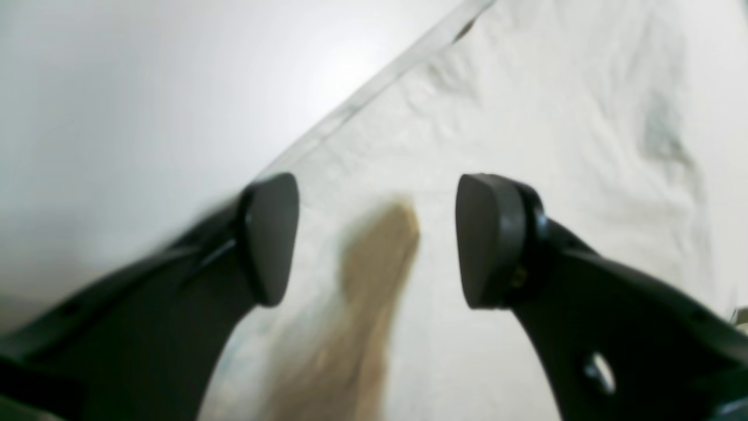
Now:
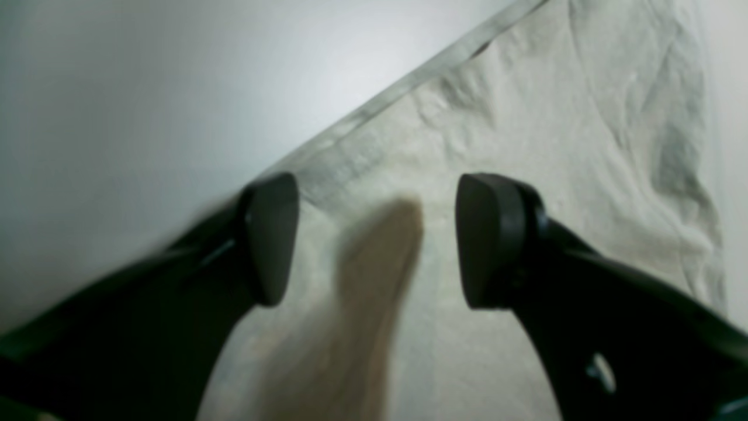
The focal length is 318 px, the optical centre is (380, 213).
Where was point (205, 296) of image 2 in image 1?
on the gripper
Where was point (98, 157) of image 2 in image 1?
out of view
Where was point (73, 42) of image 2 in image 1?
out of view
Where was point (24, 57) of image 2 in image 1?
out of view
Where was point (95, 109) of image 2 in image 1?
out of view
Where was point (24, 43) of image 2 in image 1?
out of view
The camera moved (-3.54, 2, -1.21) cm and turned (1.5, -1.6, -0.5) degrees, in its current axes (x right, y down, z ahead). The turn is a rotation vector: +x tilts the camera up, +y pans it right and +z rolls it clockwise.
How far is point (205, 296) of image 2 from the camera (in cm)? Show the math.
Match in image 1: it moves with the camera, so can't triangulate
Estimated depth ≈ 6.9 cm
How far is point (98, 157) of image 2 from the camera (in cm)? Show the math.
Match in image 1: out of view, so can't triangulate
Estimated depth ≈ 9.9 cm
